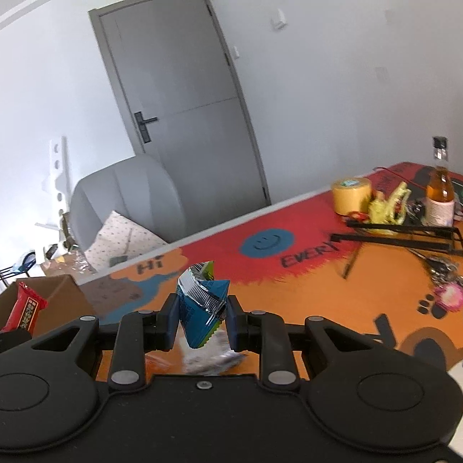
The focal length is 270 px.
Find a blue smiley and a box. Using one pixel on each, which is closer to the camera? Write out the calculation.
Blue smiley: pixel (267, 243), depth ~ 44.5 cm
Box: pixel (68, 304), depth ~ 30.2 cm
Depths: 30.2 < 44.5
Answer: box
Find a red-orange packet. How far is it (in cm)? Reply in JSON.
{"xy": [26, 309], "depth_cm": 19.7}
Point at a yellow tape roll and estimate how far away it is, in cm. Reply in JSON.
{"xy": [352, 193], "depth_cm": 40.9}
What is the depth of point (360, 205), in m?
0.41
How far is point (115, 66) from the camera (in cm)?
151.2
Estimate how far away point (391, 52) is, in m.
0.47
